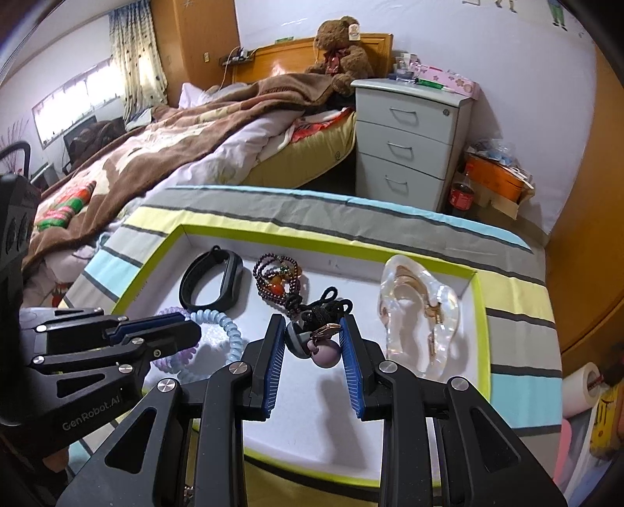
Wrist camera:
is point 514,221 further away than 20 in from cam Yes
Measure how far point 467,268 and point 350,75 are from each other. 962 mm
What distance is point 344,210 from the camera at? 261 mm
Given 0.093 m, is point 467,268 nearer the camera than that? No
